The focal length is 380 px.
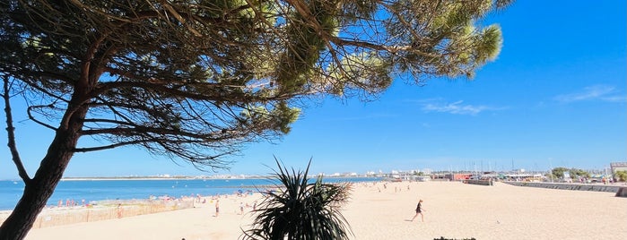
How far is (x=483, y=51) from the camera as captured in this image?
346cm

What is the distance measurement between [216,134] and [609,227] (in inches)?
441

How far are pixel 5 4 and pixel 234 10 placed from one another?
1383mm

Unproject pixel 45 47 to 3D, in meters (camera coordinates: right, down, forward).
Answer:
(-2.00, -0.54, 2.80)

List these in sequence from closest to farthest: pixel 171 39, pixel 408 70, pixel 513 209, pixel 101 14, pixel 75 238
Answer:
pixel 101 14, pixel 171 39, pixel 408 70, pixel 75 238, pixel 513 209

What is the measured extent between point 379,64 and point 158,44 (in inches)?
74.9

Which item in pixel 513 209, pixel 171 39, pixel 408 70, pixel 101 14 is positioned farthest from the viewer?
pixel 513 209

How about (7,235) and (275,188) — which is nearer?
(7,235)

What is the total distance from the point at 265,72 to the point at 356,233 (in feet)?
27.0

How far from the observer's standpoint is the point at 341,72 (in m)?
3.12

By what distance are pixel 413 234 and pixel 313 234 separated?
26.0ft

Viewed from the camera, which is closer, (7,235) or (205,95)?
(7,235)

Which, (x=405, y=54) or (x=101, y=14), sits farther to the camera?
(x=405, y=54)

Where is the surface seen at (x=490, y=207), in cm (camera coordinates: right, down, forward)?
(809, 401, 1719)

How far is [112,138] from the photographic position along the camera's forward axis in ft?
11.4

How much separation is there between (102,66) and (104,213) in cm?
1810

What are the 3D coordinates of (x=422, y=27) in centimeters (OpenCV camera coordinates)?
(88, -75, 303)

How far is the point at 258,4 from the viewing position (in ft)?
7.70

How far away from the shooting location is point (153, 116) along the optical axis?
3256mm

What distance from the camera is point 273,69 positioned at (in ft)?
10.7

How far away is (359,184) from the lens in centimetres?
6356

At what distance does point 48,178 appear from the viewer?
2.68 metres

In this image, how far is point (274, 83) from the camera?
11.7 ft
